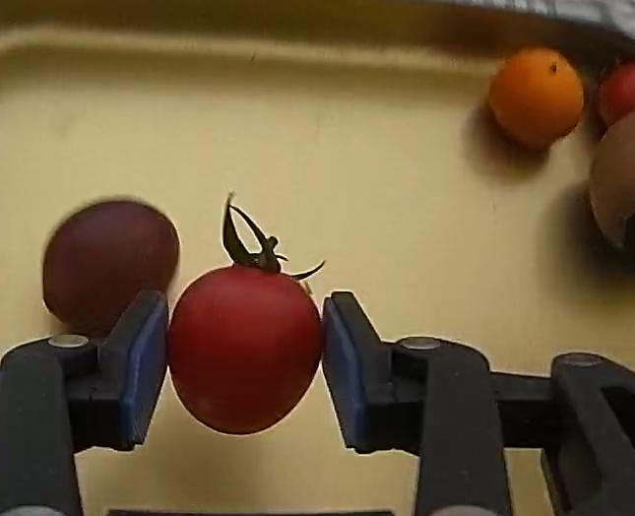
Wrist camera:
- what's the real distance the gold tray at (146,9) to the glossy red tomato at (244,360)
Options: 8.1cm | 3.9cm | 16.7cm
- 16.7cm
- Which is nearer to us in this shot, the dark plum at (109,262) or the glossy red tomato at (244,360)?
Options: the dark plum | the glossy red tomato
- the glossy red tomato
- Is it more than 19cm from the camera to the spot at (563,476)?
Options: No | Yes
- No
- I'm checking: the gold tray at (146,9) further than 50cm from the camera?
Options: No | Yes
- No
